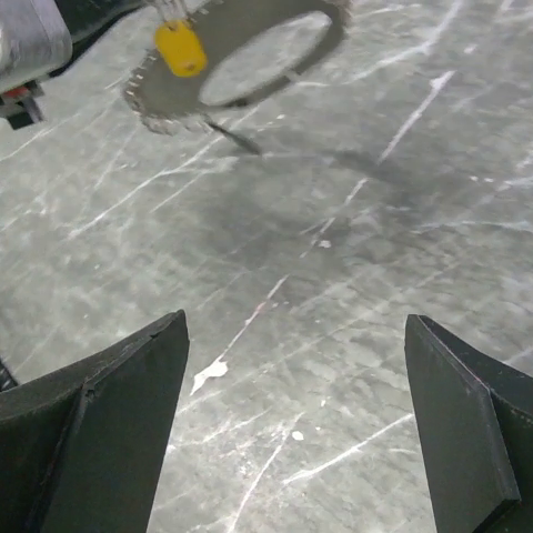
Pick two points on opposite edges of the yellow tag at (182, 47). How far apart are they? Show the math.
Physical span ≈ 2.3 cm
Opposite edges: (165, 60), (198, 37)
Apparent span = √((198 - 165)² + (60 - 37)²) = 40 px
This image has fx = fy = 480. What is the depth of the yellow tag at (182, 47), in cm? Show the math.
Depth = focal length × physical span / apparent span = 480 × 2.3 / 40 = 27.6 cm
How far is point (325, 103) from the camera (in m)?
0.413
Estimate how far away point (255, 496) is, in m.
0.332
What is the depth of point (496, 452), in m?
0.074
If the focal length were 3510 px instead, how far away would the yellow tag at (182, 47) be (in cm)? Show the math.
Depth = focal length × physical span / apparent span = 3510 × 2.3 / 40 = 201.8 cm
